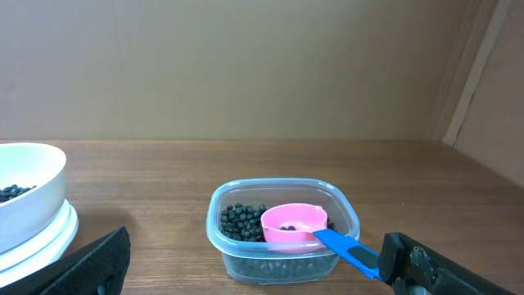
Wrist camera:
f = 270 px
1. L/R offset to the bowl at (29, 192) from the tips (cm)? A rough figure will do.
22 cm to the left
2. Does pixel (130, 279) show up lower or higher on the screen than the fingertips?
lower
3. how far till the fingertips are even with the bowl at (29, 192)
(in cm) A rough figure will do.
approximately 14 cm
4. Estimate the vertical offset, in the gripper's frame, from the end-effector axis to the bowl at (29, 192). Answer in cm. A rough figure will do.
7 cm down
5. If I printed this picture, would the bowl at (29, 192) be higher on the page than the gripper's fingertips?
yes
